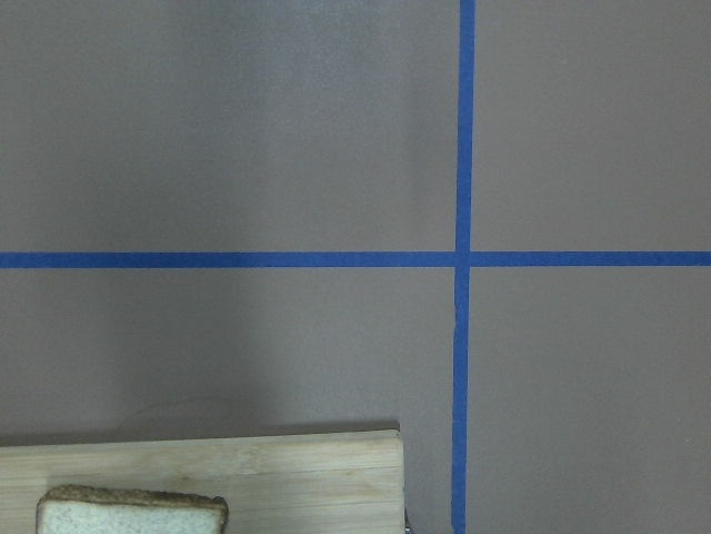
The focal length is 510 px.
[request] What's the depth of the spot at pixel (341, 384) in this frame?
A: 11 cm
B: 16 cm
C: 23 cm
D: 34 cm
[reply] D: 34 cm
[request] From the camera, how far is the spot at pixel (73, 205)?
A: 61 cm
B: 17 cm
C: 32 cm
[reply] C: 32 cm
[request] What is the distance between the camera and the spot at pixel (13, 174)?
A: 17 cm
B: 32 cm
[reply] B: 32 cm
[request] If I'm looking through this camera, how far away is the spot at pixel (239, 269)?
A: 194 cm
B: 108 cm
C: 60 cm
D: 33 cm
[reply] D: 33 cm
